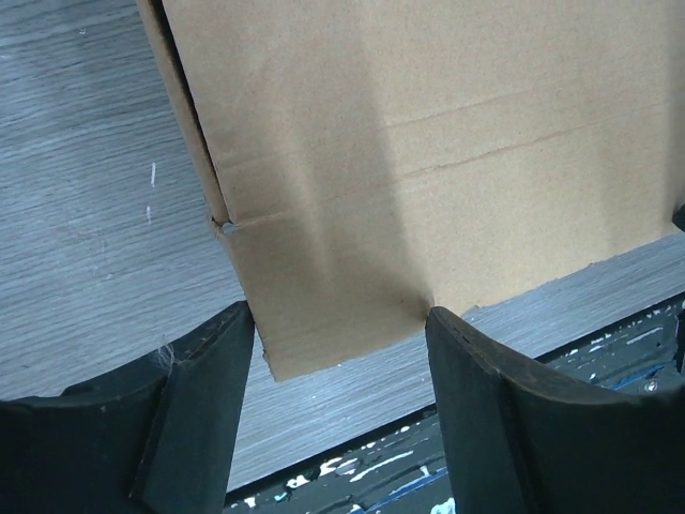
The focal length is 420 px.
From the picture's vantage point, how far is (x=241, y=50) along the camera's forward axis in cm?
11.2

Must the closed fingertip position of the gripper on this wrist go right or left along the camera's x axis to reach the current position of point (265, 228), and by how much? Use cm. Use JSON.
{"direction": "left", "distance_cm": 2.1}

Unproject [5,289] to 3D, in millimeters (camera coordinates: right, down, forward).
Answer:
(-148, 13, 181)

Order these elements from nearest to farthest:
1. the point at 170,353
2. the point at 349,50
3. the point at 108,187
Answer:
the point at 170,353
the point at 349,50
the point at 108,187

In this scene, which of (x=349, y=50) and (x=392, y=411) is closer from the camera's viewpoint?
(x=349, y=50)

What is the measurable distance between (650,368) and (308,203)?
391mm

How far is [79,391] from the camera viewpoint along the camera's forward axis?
7.2 centimetres

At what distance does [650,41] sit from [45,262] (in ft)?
0.838

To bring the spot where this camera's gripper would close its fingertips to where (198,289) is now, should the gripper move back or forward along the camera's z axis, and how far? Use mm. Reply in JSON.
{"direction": "forward", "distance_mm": 61}

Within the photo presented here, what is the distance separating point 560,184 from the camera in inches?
6.00

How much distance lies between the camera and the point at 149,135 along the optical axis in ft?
0.585

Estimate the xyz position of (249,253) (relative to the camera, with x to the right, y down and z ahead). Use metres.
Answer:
(-0.029, -0.002, 0.129)

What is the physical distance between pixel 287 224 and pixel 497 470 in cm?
8.5

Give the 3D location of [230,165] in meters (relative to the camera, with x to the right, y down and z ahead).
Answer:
(-0.032, -0.027, 0.120)

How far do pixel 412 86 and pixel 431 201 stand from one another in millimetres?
37

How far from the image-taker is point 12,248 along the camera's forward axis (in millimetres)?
177

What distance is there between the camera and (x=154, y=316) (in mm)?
208

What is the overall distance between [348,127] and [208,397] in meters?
0.083

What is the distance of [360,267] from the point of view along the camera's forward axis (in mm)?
139

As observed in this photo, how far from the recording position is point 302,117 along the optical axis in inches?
4.75

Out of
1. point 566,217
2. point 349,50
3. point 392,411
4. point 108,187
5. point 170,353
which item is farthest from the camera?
point 392,411

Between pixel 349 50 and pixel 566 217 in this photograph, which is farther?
pixel 566 217

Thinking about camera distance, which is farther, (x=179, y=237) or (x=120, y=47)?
(x=179, y=237)

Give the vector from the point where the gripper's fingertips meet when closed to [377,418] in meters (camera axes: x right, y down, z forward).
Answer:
(0.025, 0.091, 0.134)

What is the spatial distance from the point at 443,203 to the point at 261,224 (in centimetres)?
6.0

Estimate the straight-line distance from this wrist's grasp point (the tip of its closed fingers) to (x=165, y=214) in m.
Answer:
0.098

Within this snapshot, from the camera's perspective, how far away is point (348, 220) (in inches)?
5.25
